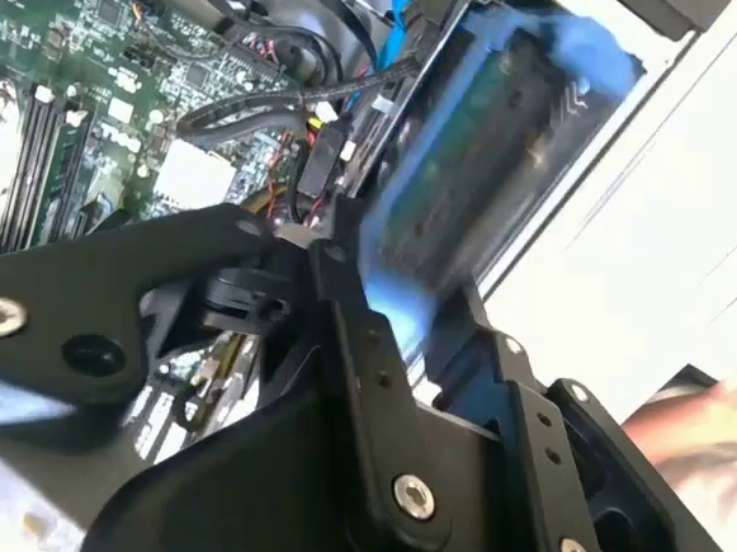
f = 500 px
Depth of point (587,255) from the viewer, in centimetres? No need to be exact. 40 centimetres from the camera.
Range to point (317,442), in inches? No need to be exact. The depth is 3 inches.
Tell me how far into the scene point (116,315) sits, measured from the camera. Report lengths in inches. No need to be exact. About 3 inches.
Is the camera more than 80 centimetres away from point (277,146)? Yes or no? No
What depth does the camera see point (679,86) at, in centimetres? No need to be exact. That's 33 centimetres.
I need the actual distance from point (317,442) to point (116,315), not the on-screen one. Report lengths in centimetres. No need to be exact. They're about 3 centimetres apart.
